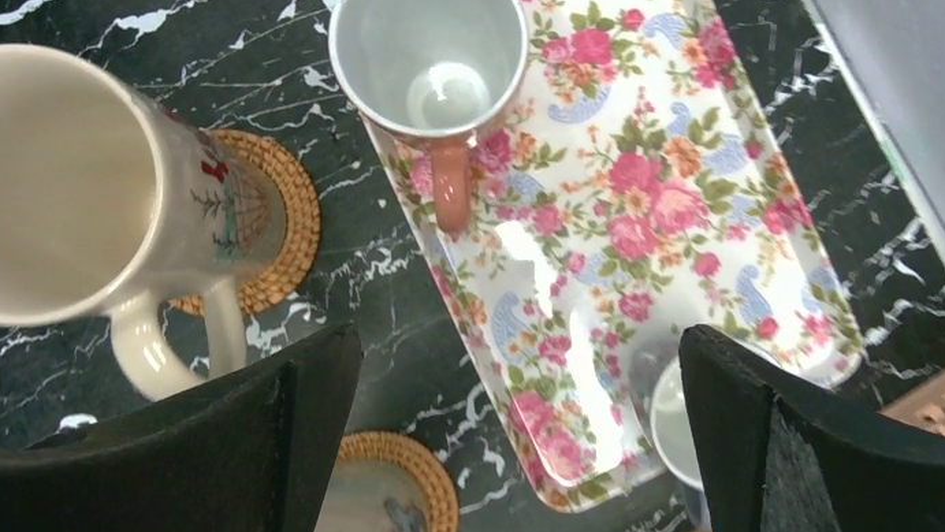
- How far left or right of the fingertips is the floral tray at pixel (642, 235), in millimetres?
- The horizontal offset in the image from the tool tip to the floral tray at pixel (642, 235) is 65 mm to the right.
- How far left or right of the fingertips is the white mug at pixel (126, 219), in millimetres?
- The horizontal offset in the image from the tool tip to the white mug at pixel (126, 219) is 184 mm to the left.
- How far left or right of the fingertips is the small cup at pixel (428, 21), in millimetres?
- The horizontal offset in the image from the tool tip to the small cup at pixel (428, 21) is 47 mm to the left.
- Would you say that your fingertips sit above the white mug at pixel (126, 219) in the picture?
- No.
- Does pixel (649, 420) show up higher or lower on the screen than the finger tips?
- Pixel (649, 420) is lower in the shot.
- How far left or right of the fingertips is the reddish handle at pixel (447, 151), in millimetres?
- The horizontal offset in the image from the tool tip to the reddish handle at pixel (447, 151) is 34 mm to the left.
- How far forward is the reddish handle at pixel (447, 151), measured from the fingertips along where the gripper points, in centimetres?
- The forward distance from the fingertips along the tool axis to the reddish handle at pixel (447, 151) is 12.4 cm.
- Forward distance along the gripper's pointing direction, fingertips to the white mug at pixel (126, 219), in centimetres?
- For the fingertips to be even with the white mug at pixel (126, 219), the arm must advance 10.9 cm.
